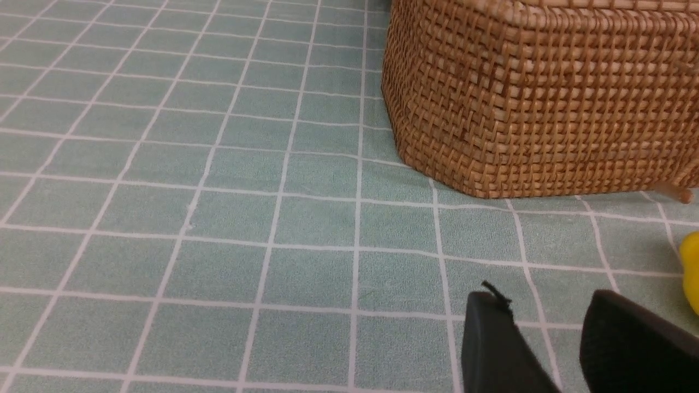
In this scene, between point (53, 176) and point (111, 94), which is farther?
point (111, 94)

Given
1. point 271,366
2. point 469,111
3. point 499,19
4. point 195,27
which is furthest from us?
point 195,27

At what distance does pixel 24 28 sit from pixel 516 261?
0.468m

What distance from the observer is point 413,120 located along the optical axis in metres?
0.314

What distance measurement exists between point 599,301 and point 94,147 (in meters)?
0.318

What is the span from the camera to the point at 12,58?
1.337 feet

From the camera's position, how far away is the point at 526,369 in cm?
8.1

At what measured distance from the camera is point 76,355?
8.51 inches

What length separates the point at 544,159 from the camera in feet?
0.963

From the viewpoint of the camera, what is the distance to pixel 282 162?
0.328m

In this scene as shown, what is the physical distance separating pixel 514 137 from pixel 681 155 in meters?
0.111

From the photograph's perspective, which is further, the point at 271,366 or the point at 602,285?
the point at 602,285

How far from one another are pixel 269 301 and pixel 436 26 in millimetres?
173

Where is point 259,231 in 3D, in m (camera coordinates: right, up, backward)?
(-0.052, -0.016, -0.279)

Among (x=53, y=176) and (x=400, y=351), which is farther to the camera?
(x=53, y=176)

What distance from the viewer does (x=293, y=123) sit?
0.363 m

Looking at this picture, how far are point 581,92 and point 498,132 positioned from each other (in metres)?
0.047

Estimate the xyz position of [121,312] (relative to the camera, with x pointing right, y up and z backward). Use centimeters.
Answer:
(-10.9, -5.2, -23.4)

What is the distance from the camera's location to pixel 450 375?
22.0cm

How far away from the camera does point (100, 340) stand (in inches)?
8.76

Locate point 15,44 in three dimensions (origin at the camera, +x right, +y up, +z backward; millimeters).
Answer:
(-290, 137, -425)

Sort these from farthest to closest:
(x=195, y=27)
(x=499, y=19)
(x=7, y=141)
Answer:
(x=195, y=27) → (x=7, y=141) → (x=499, y=19)

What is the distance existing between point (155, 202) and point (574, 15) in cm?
24.7
